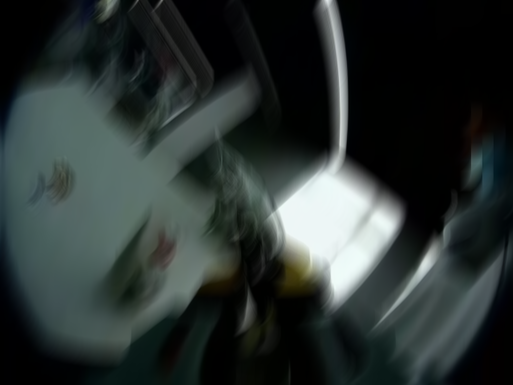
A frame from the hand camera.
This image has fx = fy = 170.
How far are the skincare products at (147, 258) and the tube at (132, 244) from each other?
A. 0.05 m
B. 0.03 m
A

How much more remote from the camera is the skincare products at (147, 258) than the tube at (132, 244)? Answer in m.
0.04 m

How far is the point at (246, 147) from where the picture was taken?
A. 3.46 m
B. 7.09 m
A

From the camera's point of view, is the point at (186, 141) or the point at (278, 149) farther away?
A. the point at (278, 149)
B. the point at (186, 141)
A

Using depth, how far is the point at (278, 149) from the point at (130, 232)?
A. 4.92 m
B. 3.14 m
B

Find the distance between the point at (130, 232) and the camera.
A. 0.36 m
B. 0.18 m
A

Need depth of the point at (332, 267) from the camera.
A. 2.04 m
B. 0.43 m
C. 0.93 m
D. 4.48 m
A

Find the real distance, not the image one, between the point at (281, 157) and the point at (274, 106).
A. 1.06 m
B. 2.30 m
A

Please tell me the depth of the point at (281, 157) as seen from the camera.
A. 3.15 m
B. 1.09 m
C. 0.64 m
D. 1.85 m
A

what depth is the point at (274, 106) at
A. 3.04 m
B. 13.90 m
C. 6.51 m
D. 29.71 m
A

